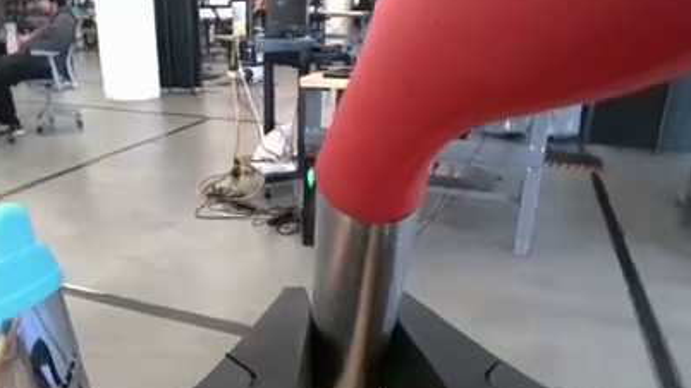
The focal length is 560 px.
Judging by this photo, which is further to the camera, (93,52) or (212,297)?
(93,52)

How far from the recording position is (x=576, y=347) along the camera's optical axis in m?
2.263

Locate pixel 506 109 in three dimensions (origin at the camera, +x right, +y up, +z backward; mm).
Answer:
(17, 9, -63)

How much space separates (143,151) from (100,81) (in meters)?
2.246

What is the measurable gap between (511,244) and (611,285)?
0.569 m

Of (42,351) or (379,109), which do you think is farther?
(42,351)

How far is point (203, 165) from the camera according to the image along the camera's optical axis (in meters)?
4.385

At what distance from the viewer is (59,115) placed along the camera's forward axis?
565.6cm

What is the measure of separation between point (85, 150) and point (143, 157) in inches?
21.60

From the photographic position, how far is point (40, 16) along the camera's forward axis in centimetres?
516.1

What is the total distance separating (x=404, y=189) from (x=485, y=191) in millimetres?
3366

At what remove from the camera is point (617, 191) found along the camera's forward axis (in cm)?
413.2

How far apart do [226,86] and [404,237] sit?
23.277 ft

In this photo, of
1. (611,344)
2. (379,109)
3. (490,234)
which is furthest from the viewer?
(490,234)

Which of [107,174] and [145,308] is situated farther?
[107,174]

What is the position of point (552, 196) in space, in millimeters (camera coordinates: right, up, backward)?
(1416, -23, -4008)

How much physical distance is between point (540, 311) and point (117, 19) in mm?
5324

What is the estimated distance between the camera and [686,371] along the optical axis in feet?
7.028

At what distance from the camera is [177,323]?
7.439 feet

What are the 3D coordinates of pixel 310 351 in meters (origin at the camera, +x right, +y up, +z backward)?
(-0.005, -0.024, -0.084)

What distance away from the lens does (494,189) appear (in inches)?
132.28

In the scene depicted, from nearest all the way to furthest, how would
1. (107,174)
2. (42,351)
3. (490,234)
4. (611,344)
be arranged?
1. (42,351)
2. (611,344)
3. (490,234)
4. (107,174)

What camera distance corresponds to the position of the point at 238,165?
163.19 inches
